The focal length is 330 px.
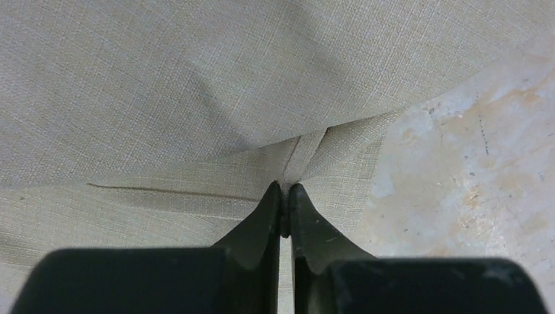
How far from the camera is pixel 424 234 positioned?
7.53 inches

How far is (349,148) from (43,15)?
0.432ft

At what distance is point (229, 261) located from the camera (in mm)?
33

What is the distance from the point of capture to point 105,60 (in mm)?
123

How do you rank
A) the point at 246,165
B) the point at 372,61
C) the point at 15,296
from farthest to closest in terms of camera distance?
the point at 15,296 → the point at 246,165 → the point at 372,61

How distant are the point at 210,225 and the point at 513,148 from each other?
0.168 m

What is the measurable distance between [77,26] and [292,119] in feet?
0.282

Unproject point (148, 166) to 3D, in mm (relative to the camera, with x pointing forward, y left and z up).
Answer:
(137, 53, -4)

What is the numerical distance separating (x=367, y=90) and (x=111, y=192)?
0.131 metres

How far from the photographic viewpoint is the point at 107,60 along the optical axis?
12.3 cm

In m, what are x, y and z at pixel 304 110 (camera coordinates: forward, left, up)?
(0.130, -0.011, 0.019)

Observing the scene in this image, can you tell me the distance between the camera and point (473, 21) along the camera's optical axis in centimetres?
12.4

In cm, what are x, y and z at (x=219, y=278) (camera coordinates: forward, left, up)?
(3.2, 0.5, -1.2)

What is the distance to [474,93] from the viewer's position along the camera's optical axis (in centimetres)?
15.8

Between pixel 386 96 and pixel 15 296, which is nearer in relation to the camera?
pixel 386 96

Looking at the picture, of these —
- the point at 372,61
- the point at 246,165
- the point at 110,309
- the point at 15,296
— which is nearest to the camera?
the point at 110,309

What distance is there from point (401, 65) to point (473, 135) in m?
0.073

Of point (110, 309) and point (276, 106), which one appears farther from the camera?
point (276, 106)

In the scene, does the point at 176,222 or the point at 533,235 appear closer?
the point at 176,222

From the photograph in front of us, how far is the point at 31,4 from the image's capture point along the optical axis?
11.7cm

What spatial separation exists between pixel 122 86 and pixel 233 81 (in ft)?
0.139

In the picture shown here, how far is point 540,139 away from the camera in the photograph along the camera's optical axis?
0.171 meters

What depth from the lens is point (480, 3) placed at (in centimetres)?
12.3
